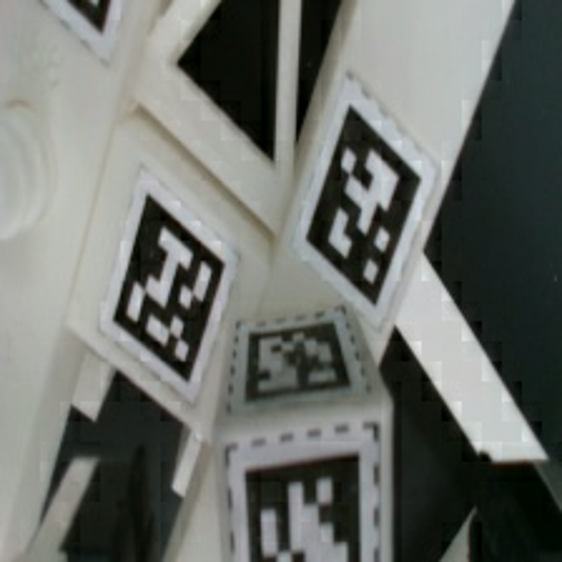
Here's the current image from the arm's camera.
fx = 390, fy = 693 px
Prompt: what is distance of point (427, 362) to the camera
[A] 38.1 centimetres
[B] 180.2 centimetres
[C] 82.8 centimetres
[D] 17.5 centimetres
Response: [D]

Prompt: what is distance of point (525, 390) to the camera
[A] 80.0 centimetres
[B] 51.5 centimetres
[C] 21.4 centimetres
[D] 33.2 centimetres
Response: [C]

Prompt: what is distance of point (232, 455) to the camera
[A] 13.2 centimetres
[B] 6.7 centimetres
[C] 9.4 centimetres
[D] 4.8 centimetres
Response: [B]

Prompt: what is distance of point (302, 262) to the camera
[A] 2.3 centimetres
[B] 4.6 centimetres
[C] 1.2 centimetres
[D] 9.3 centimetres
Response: [D]

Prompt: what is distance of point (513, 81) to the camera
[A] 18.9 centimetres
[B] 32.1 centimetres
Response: [A]

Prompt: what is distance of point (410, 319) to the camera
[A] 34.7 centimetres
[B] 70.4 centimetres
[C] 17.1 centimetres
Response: [C]

